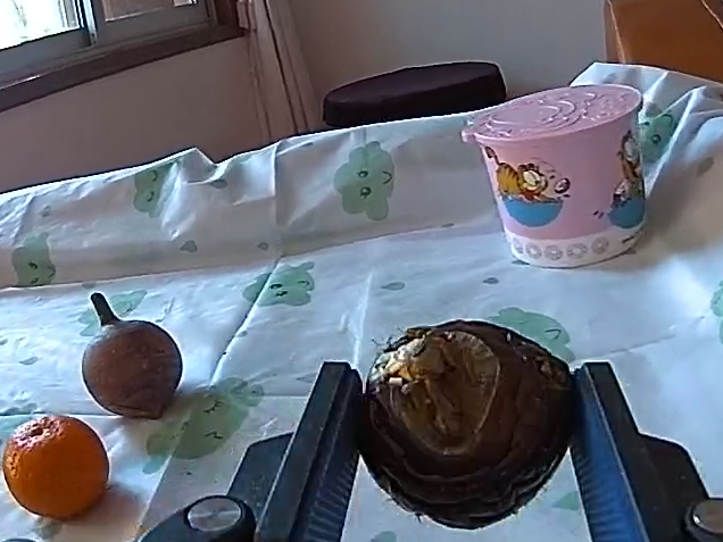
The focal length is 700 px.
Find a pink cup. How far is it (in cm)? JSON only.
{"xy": [562, 153], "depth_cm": 36.4}
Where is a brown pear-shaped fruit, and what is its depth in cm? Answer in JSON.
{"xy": [132, 364], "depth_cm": 28.6}
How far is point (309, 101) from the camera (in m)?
2.57
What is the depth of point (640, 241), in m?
0.40
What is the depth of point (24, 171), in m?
1.52
